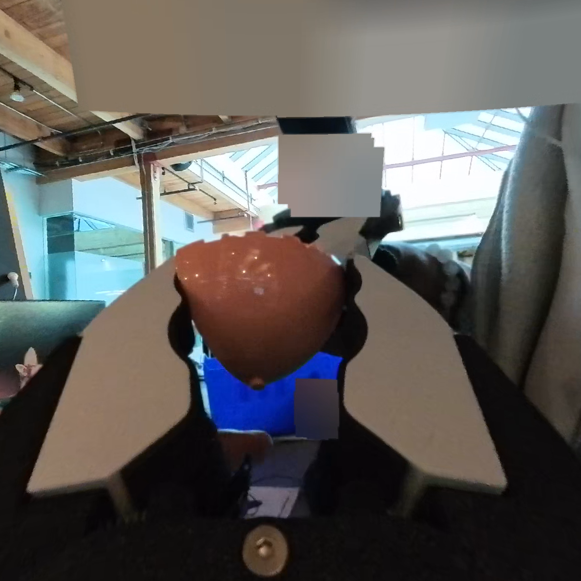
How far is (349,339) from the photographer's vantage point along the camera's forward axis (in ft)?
0.35

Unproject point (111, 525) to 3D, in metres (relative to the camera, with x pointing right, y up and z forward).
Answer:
(-0.030, -0.039, 0.063)

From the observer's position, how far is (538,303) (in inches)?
10.20

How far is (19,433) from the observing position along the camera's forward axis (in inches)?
2.63

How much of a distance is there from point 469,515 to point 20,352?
0.33 m

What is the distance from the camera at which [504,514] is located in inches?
2.35

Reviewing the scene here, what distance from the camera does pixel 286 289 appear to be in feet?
0.35

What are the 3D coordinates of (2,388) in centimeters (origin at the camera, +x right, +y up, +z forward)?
(-21.5, -7.3, 27.2)

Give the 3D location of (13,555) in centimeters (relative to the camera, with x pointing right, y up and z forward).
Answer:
(-3.9, -3.7, 5.1)

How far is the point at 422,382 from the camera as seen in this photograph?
0.265ft

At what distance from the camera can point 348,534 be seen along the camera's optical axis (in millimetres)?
52

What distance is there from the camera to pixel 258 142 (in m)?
4.46

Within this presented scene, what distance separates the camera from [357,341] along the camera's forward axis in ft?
0.32
